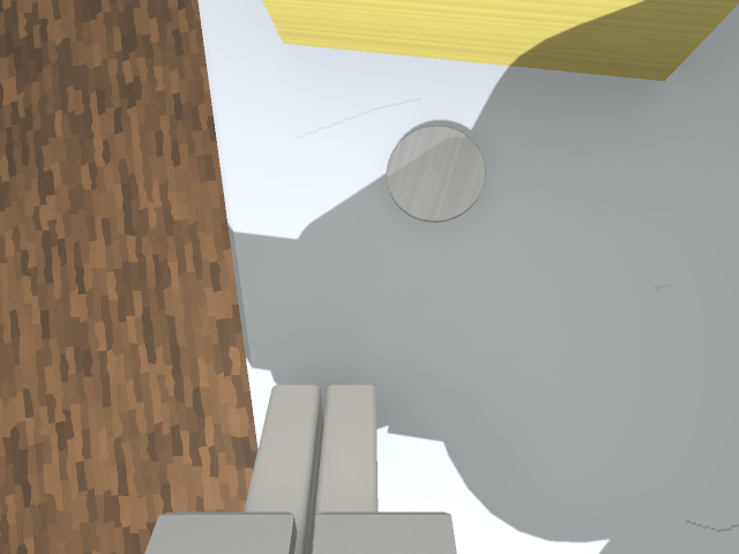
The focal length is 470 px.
Prompt: Of the coin @ (435, 173) and the spot at (139, 222), is the latter farther from the camera?
Response: yes

Prompt: Of the spot at (648, 302) and the spot at (199, 458), is the latter farther from the camera?
Response: yes

Prompt: Of the spot at (546, 347) and the spot at (207, 410), is the latter farther from the camera?
Response: yes

Prompt: Of the spot at (87, 472) and the spot at (736, 72), is the latter farther from the camera?
Response: no

